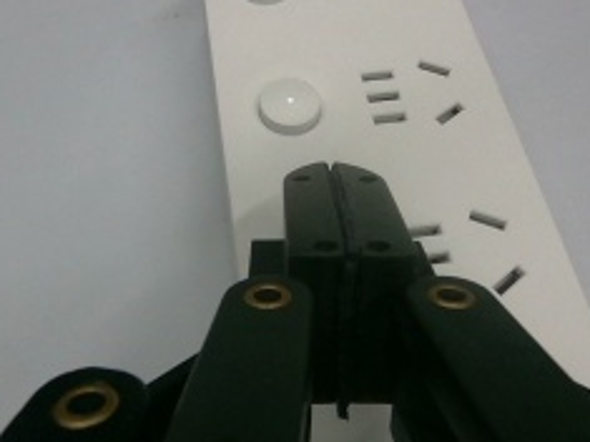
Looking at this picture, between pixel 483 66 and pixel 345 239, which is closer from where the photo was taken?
pixel 345 239

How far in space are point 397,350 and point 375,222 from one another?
2.1 centimetres

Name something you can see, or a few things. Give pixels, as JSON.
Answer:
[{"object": "power strip", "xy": [520, 310]}]

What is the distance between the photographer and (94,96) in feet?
0.549

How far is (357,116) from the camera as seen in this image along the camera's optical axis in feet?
0.430

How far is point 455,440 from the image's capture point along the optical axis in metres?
0.062

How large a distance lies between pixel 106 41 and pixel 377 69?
3.69 inches

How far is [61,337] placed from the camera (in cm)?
13.2

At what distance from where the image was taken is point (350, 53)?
0.140 metres

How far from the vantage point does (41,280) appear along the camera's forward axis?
0.456 ft

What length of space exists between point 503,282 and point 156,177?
9.5 cm

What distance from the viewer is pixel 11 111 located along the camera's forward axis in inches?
6.48

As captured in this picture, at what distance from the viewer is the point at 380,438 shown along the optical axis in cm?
8.7

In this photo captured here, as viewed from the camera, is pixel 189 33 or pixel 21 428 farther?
pixel 189 33

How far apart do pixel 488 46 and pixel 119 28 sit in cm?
12.2

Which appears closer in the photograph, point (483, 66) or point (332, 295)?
point (332, 295)

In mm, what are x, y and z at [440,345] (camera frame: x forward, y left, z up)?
(66, -18, -15)

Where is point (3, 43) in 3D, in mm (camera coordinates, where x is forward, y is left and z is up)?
(178, 95, 58)
